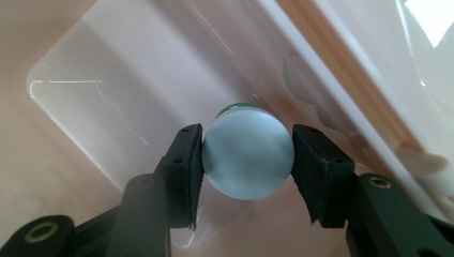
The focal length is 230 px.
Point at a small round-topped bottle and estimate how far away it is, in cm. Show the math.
Pixel: (247, 159)
Edges: (210, 127), (285, 181)
Apparent span = √((285 - 210)² + (181 - 127)²) = 92 px
Real span ≈ 3.5 cm
Distance = focal length · real span / apparent span = 230 · 3.5 / 92 = 8.8 cm
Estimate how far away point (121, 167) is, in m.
0.20
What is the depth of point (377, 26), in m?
0.18
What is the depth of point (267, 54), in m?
0.17
